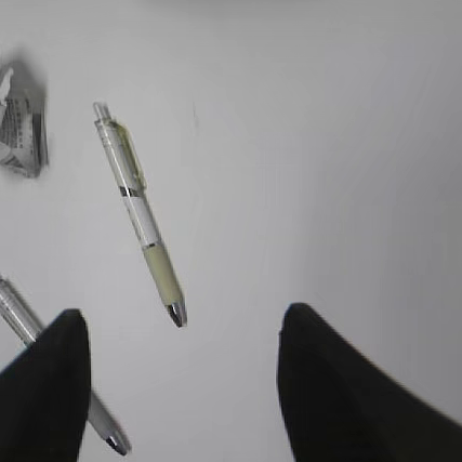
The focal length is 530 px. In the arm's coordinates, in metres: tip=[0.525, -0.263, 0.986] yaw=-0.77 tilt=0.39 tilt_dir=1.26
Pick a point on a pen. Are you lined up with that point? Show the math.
Pen: pixel (115, 137)
Spot straight below the gripper: (240, 254)
Error right in the picture ≈ -0.074 m
Error up in the picture ≈ 0.070 m
Picture right, in the arm's axes = (cos(yaw), sin(yaw)) = (cos(-0.77), sin(-0.77)) = (0.718, -0.696)
Picture up, in the arm's axes = (-sin(yaw), cos(yaw)) = (0.696, 0.718)
Move = error right · picture right + error up · picture up = -0.074 · (0.718, -0.696) + 0.070 · (0.696, 0.718) = (-0.004, 0.102) m
New position = tip + move = (0.525, -0.263) + (-0.004, 0.102) = (0.521, -0.161) m
Length of the move = √((-0.004)² + 0.102²) = 0.102 m
Lined up (within 0.02 m)? 0.102 ≥ 0.02, so no
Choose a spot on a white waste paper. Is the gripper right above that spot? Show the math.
White waste paper: pixel (7, 128)
Spot straight below the gripper: (240, 254)
Error right in the picture ≈ -0.140 m
Error up in the picture ≈ 0.076 m
Picture right, in the arm's axes = (cos(yaw), sin(yaw)) = (cos(-0.77), sin(-0.77)) = (0.718, -0.696)
Picture up, in the arm's axes = (-sin(yaw), cos(yaw)) = (0.696, 0.718)
Move = error right · picture right + error up · picture up = -0.140 · (0.718, -0.696) + 0.076 · (0.696, 0.718) = (-0.048, 0.152) m
New position = tip + move = (0.525, -0.263) + (-0.048, 0.152) = (0.477, -0.111) m
Length of the move = √((-0.048)² + 0.152²) = 0.159 m
Lined up (within 0.02 m)? 0.159 ≥ 0.02, so no
